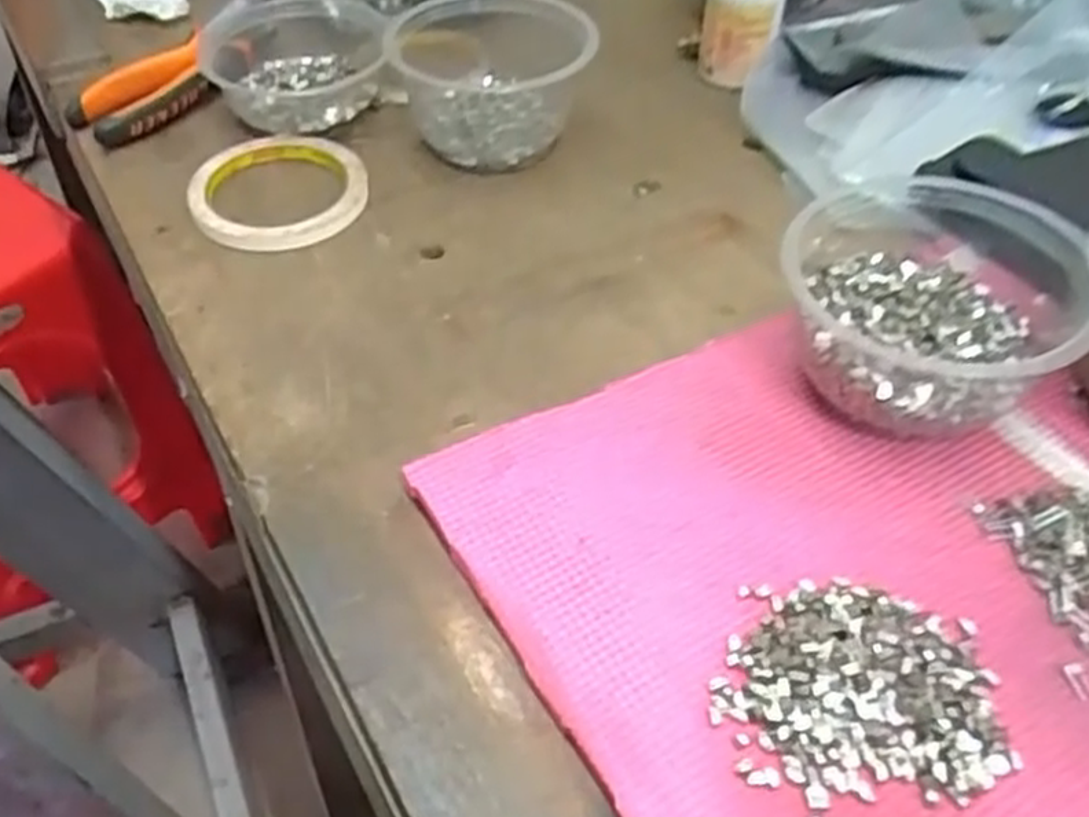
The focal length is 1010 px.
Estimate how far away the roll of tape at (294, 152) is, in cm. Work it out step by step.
Edge pixels: (187, 194), (369, 194)
Physical span ≈ 10.2 cm
Span in the image = 369 − 187 = 182 px
Distance = focal length × physical span / span in the image = 1010 × 10.2 / 182 = 56.6 cm
